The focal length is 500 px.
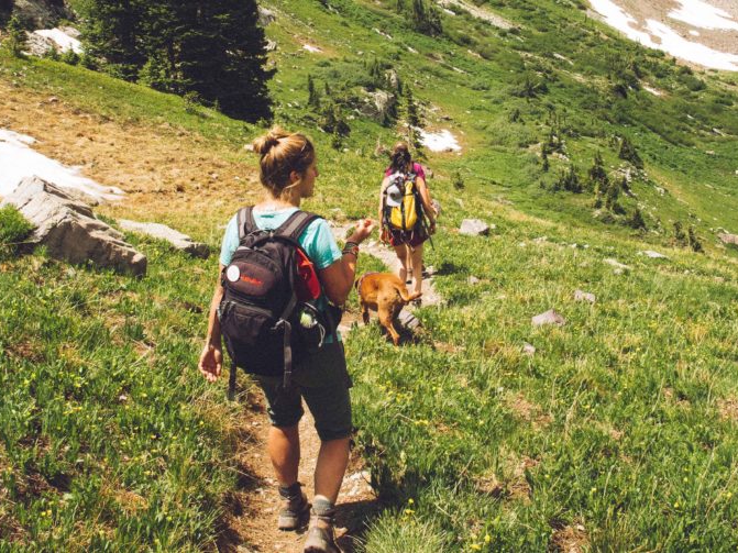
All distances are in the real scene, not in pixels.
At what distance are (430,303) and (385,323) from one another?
2.60 metres

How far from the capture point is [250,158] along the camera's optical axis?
20712 millimetres

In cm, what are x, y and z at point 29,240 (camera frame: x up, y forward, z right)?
(48, 646, -446)

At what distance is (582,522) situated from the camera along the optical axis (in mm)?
3629

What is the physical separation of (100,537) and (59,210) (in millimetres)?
5502

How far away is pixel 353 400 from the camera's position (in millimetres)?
5060

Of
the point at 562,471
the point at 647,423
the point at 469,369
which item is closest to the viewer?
the point at 562,471

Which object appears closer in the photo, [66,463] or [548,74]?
[66,463]

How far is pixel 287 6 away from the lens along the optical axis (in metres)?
66.6

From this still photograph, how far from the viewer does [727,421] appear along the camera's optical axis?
523 centimetres

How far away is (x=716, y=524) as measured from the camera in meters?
3.40

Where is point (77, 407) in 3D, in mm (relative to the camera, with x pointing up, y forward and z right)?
(-976, 3675, -2173)

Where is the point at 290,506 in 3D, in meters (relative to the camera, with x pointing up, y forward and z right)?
(-1.65, 3.58, -0.56)

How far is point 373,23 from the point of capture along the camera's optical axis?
7816cm

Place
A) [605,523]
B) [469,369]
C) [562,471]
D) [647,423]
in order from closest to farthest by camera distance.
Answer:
[605,523] → [562,471] → [647,423] → [469,369]

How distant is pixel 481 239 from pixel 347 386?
11792mm

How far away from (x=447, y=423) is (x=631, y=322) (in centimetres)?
498

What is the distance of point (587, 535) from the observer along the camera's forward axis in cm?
350

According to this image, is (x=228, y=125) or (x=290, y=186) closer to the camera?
(x=290, y=186)

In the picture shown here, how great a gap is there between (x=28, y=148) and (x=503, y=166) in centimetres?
3437

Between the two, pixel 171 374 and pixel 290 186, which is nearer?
pixel 290 186

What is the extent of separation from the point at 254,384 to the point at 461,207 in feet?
51.9

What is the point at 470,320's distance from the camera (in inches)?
312
